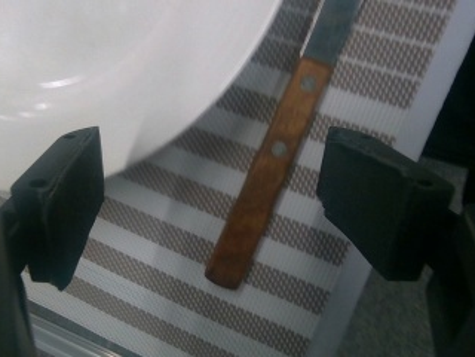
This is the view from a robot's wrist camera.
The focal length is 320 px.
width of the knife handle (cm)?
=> ~1.4 cm
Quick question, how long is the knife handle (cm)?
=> ~9.5 cm
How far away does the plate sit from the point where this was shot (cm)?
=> ~13.9 cm
